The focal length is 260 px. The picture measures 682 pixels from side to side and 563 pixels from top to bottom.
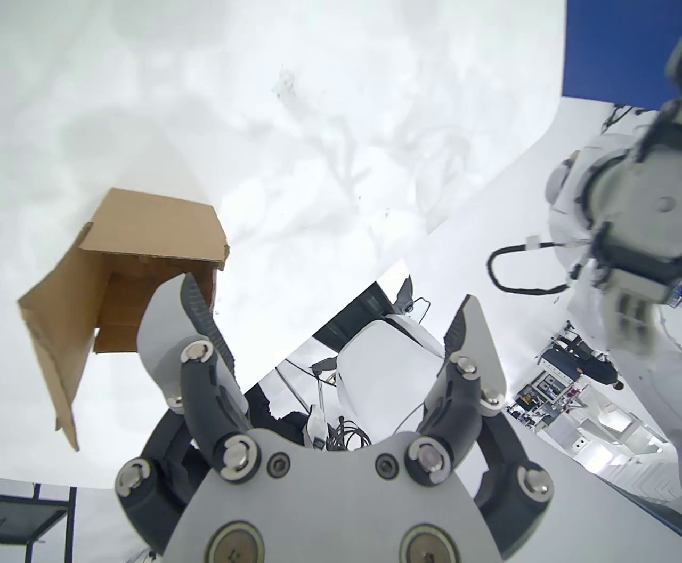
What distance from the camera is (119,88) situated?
0.543 ft

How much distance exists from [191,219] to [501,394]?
22.9 centimetres

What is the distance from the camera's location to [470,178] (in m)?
0.384

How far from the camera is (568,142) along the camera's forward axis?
1635mm

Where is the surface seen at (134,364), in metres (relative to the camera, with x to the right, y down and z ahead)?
(-0.236, 0.091, 0.294)

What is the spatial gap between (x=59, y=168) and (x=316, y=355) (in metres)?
0.952

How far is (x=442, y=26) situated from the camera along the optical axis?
0.790 ft

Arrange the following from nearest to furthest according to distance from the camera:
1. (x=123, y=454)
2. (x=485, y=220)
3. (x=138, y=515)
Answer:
(x=138, y=515)
(x=123, y=454)
(x=485, y=220)

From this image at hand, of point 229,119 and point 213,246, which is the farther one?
point 229,119

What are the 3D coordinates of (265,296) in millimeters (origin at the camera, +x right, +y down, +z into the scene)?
(-86, 11, 330)

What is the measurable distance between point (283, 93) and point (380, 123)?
0.111 m

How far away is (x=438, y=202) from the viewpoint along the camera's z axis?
38.1cm

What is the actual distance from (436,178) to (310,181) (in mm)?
192

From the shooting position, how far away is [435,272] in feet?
5.707

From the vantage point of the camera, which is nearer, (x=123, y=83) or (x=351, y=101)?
(x=123, y=83)

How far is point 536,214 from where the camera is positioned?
6.454 feet

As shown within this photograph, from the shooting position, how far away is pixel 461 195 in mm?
397

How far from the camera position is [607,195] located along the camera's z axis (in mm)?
175

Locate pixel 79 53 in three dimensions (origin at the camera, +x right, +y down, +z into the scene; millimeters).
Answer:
(-166, -155, 145)

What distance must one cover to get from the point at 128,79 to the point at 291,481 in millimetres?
258

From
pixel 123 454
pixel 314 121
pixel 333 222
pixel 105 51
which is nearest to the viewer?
pixel 105 51

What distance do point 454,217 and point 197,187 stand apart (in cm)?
156.8

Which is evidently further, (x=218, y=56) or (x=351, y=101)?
(x=351, y=101)
